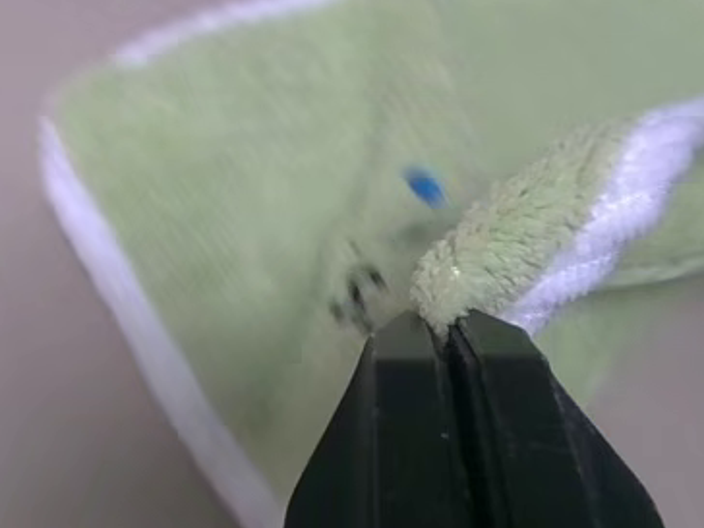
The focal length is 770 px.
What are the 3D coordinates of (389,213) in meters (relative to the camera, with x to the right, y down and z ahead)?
(0.010, -0.013, 0.195)

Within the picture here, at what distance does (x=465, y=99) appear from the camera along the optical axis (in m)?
0.233

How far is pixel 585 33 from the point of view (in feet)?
0.899

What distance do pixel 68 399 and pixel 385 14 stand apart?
0.536 ft

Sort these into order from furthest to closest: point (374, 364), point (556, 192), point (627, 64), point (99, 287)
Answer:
point (627, 64) > point (99, 287) > point (556, 192) > point (374, 364)

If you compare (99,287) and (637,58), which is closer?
(99,287)

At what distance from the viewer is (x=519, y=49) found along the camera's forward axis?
25.8cm

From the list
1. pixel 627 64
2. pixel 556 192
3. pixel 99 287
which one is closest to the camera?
pixel 556 192

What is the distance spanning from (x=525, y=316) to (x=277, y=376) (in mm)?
75

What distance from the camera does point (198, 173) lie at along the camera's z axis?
7.52 inches

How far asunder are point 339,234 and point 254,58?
0.067 meters

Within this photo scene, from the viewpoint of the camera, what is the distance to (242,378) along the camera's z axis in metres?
0.160

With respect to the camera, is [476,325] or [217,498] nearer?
[476,325]

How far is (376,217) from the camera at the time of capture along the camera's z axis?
193mm

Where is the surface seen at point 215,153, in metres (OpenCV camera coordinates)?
(-0.035, -0.028, 0.196)

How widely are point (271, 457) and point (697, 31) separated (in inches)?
9.64

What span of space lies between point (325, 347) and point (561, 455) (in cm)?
10.5

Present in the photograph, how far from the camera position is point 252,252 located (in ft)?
0.592

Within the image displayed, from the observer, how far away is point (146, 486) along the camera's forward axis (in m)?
0.142

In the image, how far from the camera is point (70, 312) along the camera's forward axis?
0.525 feet

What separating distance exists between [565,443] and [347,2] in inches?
8.35

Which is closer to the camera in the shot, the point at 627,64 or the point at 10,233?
the point at 10,233

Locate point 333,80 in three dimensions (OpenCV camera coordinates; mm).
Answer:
(-5, -54, 225)
